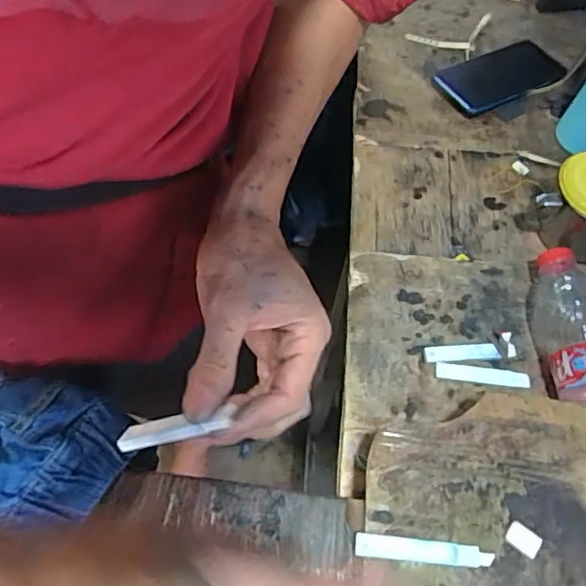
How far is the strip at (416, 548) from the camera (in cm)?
39.5
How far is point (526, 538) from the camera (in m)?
0.397
